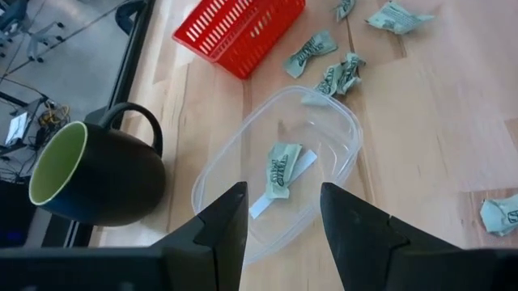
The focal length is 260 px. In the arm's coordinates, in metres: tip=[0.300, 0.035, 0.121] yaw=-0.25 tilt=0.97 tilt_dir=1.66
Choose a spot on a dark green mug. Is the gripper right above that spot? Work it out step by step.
Dark green mug: pixel (89, 175)
Where the gripper would land: (344, 245)
Offset right in the picture ≈ -0.192 m
Offset up in the picture ≈ 0.058 m
Picture right, in the arm's axes = (cos(yaw), sin(yaw)) = (cos(-0.25), sin(-0.25)) = (0.969, -0.247)
Picture up, in the arm's axes = (-sin(yaw), cos(yaw)) = (0.247, 0.969)
Move = offset right × picture right + offset up × picture up = -0.192 × (0.969, -0.247) + 0.058 × (0.247, 0.969) = (-0.172, 0.104) m
New position = tip + move = (0.300, 0.035) + (-0.172, 0.104) = (0.128, 0.139) m
Distance to move = √((-0.172)² + 0.104²) = 0.201 m
Lined up (within 0.02 m)? 0.201 ≥ 0.02, so no
